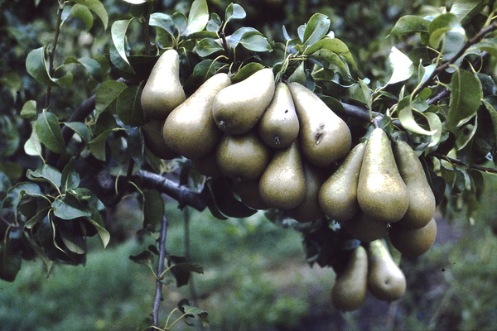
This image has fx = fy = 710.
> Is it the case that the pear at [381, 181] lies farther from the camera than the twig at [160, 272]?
Nope.
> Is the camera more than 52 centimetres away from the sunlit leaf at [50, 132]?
Yep.
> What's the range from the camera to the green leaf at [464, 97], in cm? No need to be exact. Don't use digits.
Eighty-five centimetres.
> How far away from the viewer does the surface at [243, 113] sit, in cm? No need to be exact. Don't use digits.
Eighty-seven centimetres.
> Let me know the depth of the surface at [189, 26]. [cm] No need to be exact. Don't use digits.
One hundred one centimetres.
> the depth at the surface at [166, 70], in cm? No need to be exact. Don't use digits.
Ninety-five centimetres.
